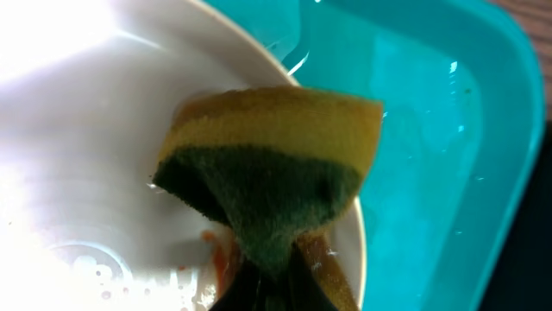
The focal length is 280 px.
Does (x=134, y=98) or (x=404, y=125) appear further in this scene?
(x=404, y=125)

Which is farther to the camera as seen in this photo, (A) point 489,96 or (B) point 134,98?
(A) point 489,96

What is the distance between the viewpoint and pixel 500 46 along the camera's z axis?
10.4 centimetres

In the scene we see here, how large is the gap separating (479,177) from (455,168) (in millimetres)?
12

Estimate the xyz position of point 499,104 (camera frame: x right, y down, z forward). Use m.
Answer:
(0.092, -0.020, 0.113)

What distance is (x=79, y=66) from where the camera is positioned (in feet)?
0.26

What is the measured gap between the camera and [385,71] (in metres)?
0.10

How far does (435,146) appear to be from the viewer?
11.4 centimetres

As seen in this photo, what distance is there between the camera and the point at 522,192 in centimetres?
11.2

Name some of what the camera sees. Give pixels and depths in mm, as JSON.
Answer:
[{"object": "white plate", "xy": [86, 155], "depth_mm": 86}]

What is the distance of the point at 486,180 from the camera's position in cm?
11.9

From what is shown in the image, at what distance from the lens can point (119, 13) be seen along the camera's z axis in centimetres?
7.7

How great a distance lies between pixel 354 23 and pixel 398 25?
0.054 feet

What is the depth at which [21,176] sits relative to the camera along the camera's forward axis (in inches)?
3.28

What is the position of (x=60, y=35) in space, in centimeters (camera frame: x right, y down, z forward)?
(-5.8, -3.2, 7.6)

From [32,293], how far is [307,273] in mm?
91

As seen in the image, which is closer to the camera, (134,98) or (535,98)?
(134,98)

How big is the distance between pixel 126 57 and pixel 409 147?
0.10 metres
